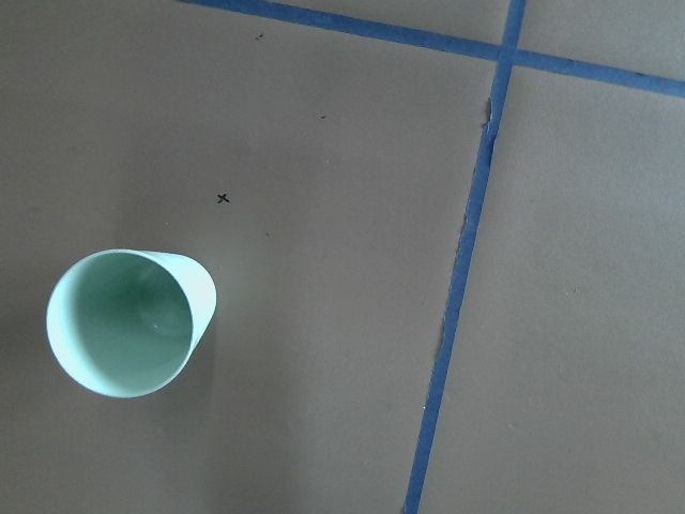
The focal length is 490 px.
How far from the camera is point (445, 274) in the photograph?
13.09 inches

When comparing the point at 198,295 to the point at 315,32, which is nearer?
the point at 198,295

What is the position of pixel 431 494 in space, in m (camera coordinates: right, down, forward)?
(0.062, 0.168, 0.347)

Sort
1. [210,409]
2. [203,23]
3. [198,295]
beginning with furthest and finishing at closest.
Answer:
[210,409] → [203,23] → [198,295]

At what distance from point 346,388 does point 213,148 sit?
18.4cm

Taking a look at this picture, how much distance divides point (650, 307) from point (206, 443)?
318 millimetres

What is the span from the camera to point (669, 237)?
0.330 m

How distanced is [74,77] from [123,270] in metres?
0.131

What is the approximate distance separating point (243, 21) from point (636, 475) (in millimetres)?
408

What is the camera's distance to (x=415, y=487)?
1.138 ft

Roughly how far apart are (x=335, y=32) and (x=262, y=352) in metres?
0.216

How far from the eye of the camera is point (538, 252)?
0.331 metres

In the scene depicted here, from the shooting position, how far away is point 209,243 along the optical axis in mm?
330

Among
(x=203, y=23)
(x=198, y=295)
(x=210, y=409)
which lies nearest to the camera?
(x=198, y=295)

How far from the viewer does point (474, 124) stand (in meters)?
0.323

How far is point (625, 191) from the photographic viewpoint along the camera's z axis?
32.7cm

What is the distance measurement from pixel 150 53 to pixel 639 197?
0.333 meters

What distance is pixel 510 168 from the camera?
12.82 inches

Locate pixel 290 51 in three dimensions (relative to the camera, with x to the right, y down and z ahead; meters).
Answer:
(-0.034, -0.131, 0.318)

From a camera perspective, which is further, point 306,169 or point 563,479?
point 563,479

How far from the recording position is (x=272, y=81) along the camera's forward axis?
1.049ft

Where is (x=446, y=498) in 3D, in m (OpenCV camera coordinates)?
(0.072, 0.171, 0.347)
